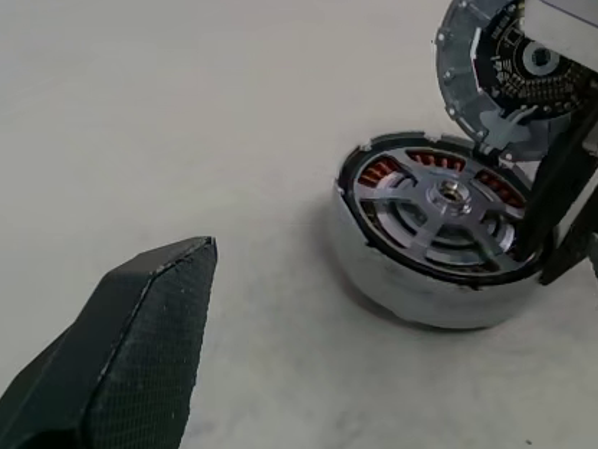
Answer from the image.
Say the depth of the motor housing near (x=406, y=297). In cm, please.
Judging by eye, the motor housing near (x=406, y=297) is 19.2 cm from the camera.

So how far away from us is the lid near (x=493, y=36) in this picture (cm)?
The estimated depth of the lid near (x=493, y=36) from the camera is 17.8 cm.

How far is the lid near (x=493, y=36) away from the spot at pixel (x=345, y=420) (cm)?
The 3D distance between the lid near (x=493, y=36) and the spot at pixel (x=345, y=420) comes to 13.0 cm.

Is the spot at pixel (x=551, y=192) out past 7.7 cm from the camera?
Yes.

From the camera's point of view, is the spot at pixel (x=345, y=420) more than 40 cm away?
No.

Would the spot at pixel (x=237, y=395) be farther from the viewpoint than the spot at pixel (x=339, y=302)?
No.

What depth does the camera see the spot at pixel (x=512, y=110) at (cm)?
From the viewpoint of this photo, the spot at pixel (x=512, y=110) is 18.7 cm away.

Straight-line distance, the motor housing near (x=406, y=297) to the spot at pixel (x=314, y=289) (cm)?
As the crow flies, the motor housing near (x=406, y=297) to the spot at pixel (x=314, y=289) is 3.7 cm.

